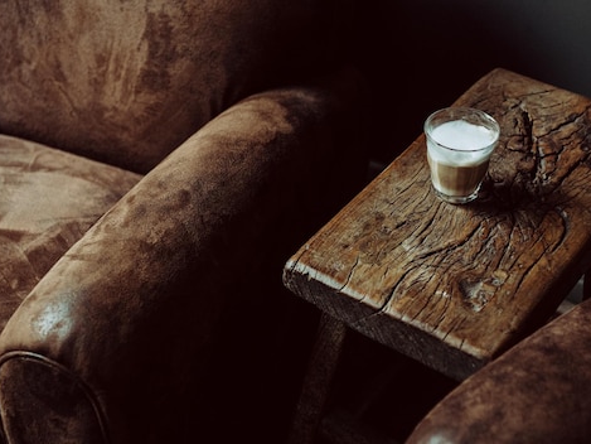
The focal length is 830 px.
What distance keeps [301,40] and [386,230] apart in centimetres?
45

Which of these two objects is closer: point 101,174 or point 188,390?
point 188,390

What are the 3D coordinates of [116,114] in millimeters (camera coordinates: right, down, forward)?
(-339, -204, 1583)

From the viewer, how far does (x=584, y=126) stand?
52.7 inches

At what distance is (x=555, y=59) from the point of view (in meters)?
1.69

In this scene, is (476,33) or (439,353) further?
(476,33)

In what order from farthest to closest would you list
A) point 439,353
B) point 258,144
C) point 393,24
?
point 393,24, point 258,144, point 439,353

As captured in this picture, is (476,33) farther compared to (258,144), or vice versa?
(476,33)

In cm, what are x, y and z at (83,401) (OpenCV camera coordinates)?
(-26, 22, 104)

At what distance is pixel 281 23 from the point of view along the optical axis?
1.43m

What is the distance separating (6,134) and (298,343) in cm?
74

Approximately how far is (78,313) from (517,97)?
81 centimetres

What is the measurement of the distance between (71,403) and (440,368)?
47cm

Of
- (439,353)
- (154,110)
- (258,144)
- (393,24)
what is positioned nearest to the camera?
(439,353)

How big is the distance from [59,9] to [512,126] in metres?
0.86

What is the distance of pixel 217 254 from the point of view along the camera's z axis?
1168 millimetres

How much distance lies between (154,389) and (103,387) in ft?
0.25

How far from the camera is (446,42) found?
1.81 metres

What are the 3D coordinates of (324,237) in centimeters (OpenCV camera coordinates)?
(4, 2, 115)

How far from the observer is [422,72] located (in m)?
1.88

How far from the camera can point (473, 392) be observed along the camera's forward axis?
0.88 meters

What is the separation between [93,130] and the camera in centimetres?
162

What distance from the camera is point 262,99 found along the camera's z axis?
1.43m
